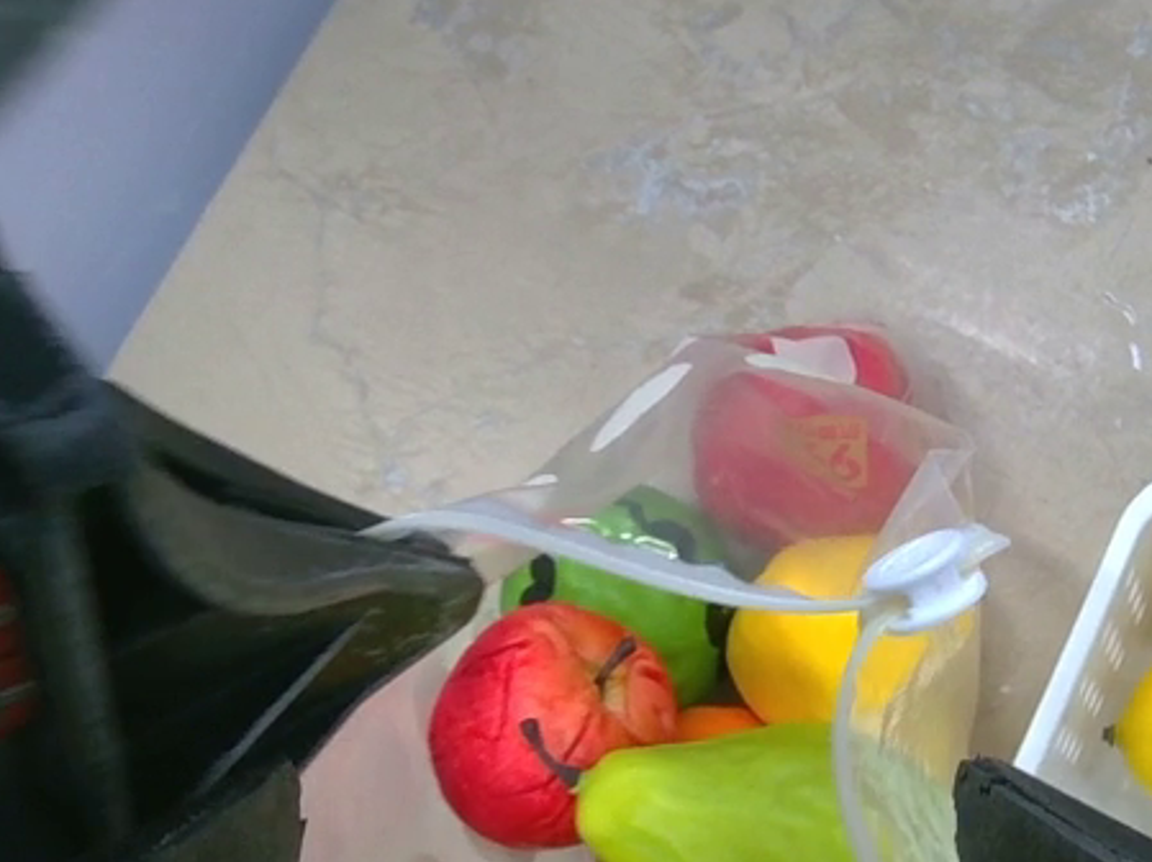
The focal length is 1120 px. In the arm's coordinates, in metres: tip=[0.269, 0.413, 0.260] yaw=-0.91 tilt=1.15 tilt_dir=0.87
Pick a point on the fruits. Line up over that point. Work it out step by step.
Fruits: at (547, 709)
Spot straight below the gripper: (835, 844)
Gap right in the image ≈ -0.074 m
Gap up in the image ≈ 0.036 m
Image right, in the arm's axes = (cos(yaw), sin(yaw)) = (cos(-0.91), sin(-0.91)) = (0.614, -0.790)
Image up, in the arm's axes = (-sin(yaw), cos(yaw)) = (0.790, 0.614)
Move = gap right × image right + gap up × image up = -0.074 × (0.614, -0.790) + 0.036 × (0.790, 0.614) = (-0.017, 0.081) m
Target = tip + move = (0.269, 0.413) + (-0.017, 0.081) = (0.252, 0.494) m
Length of the move = √((-0.017)² + 0.081²) = 0.083 m
Already lined up (within 0.02 m)? 0.083 ≥ 0.02, so no
